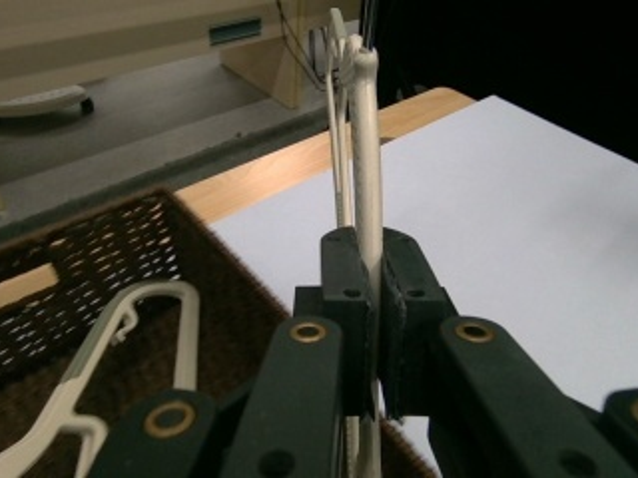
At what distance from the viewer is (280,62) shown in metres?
1.82

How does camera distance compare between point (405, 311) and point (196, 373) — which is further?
point (196, 373)

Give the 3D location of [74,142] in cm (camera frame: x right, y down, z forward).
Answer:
(-90.5, -35.8, 159.6)

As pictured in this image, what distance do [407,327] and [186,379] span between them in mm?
288

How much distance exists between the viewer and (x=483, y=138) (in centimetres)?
64.6

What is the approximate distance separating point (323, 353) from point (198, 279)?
30.8cm

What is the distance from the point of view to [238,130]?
173.7 cm

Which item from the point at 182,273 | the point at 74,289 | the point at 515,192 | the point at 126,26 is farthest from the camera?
the point at 126,26

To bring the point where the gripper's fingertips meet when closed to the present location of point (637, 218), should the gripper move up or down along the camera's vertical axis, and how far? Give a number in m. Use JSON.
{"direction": "up", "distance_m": 0.034}

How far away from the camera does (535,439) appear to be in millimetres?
50

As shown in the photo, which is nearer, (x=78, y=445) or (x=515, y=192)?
(x=78, y=445)

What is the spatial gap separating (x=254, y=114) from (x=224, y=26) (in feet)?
1.32

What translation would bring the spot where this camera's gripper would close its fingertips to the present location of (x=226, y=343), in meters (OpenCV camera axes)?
(-0.087, 0.080, 0.248)

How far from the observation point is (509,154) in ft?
2.04

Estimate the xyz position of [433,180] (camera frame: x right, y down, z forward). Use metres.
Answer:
(0.149, -0.077, 0.563)

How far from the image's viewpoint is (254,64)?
1957 millimetres

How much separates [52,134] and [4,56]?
1.677 ft

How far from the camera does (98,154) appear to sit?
1555 mm

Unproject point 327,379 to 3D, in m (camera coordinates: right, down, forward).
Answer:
(0.001, 0.020, 0.061)

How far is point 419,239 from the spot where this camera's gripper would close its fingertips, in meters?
0.38

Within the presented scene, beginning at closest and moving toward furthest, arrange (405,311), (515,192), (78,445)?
(405,311) < (78,445) < (515,192)

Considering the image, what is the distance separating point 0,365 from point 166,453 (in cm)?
35.2

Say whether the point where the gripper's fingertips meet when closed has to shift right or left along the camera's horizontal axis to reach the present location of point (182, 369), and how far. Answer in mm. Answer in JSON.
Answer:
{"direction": "left", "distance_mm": 115}

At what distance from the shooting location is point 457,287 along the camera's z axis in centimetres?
43.5

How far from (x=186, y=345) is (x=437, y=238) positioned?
11.36 inches

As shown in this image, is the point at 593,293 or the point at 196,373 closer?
the point at 196,373

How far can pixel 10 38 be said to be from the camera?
1.13 meters
